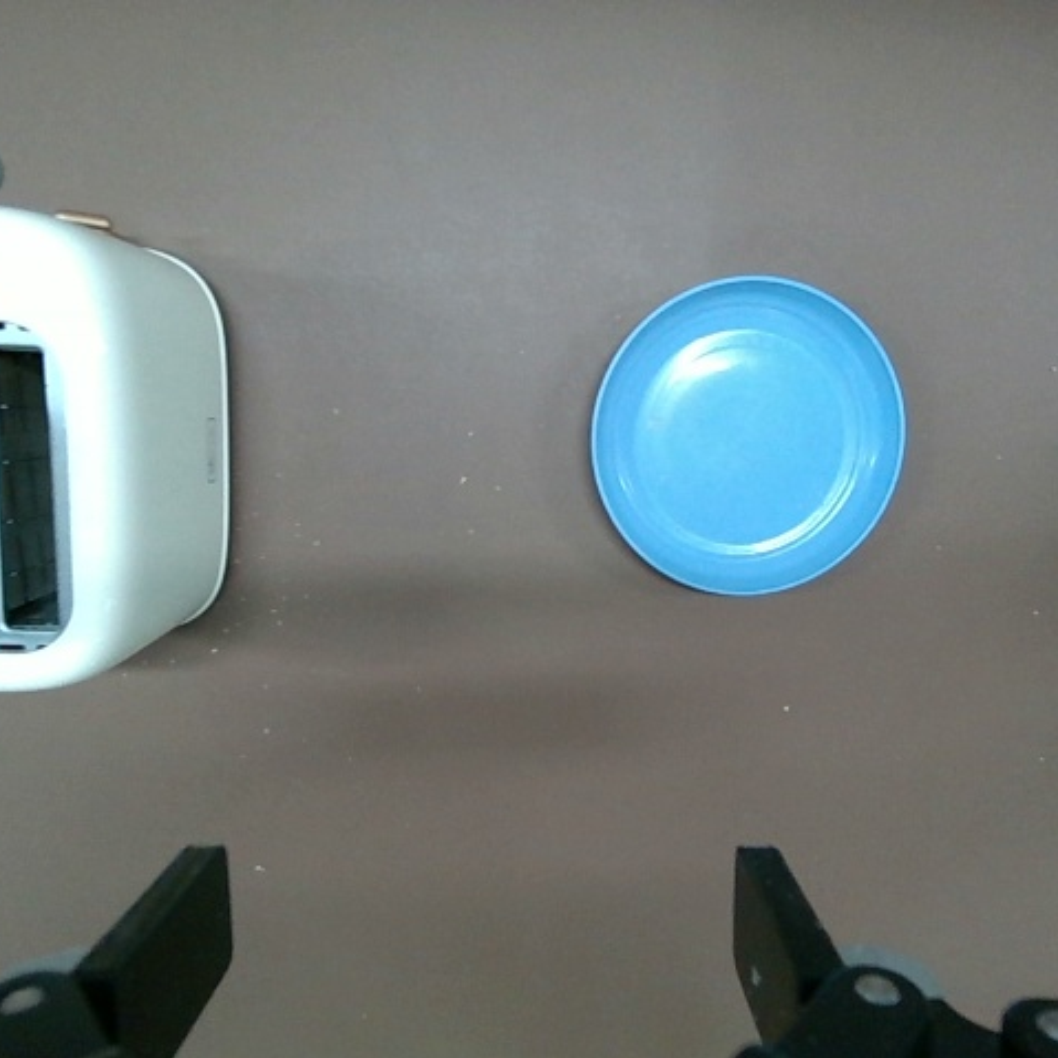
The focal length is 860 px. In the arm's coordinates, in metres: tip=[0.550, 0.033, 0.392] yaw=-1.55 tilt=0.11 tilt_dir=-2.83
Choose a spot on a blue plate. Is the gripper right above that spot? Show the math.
Blue plate: at (749, 409)
Spot straight below the gripper: (504, 518)
Gap right in the image ≈ 0.158 m
Gap up in the image ≈ 0.067 m
Image right, in the arm's axes = (cos(yaw), sin(yaw)) = (cos(-1.55), sin(-1.55)) = (0.021, -1.000)
Image up, in the arm's axes = (-sin(yaw), cos(yaw)) = (1.000, 0.021)
Move = gap right * image right + gap up * image up = 0.158 * (0.021, -1.000) + 0.067 * (1.000, 0.021) = (0.070, -0.157) m
New position = tip + move = (0.550, 0.033) + (0.070, -0.157) = (0.620, -0.124) m
Length of the move = sqrt(0.070^2 + (-0.157)^2) = 0.172 m
Lined up (within 0.02 m)? 0.172 >= 0.02, so no
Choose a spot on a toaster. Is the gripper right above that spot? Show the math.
Toaster: at (78, 336)
Spot straight below the gripper: (504, 518)
Gap right in the image ≈ -0.185 m
Gap up in the image ≈ 0.113 m
Image right, in the arm's axes = (cos(yaw), sin(yaw)) = (cos(-1.55), sin(-1.55)) = (0.021, -1.000)
Image up, in the arm's axes = (-sin(yaw), cos(yaw)) = (1.000, 0.021)
Move = gap right * image right + gap up * image up = -0.185 * (0.021, -1.000) + 0.113 * (1.000, 0.021) = (0.109, 0.187) m
New position = tip + move = (0.550, 0.033) + (0.109, 0.187) = (0.659, 0.220) m
Length of the move = sqrt(0.109^2 + 0.187^2) = 0.216 m
Lined up (within 0.02 m)? 0.216 >= 0.02, so no
